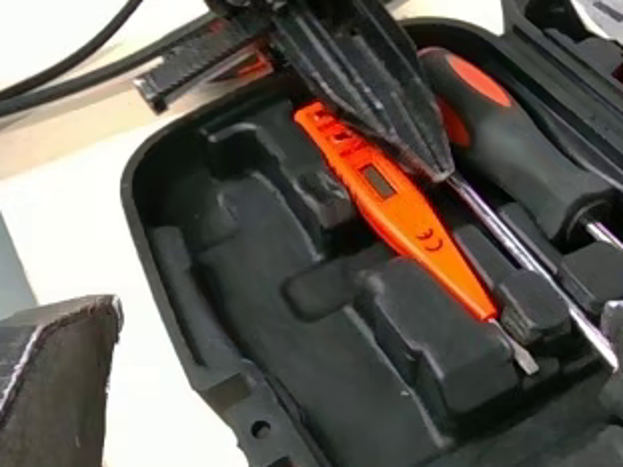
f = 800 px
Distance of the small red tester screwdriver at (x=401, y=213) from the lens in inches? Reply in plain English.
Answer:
Roughly 9.4 in from the viewpoint.
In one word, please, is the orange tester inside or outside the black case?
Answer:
Inside
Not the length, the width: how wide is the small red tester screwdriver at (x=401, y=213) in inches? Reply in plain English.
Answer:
About 0.7 in.
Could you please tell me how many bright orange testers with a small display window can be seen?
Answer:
There is one orange tester.
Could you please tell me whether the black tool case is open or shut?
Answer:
It is open
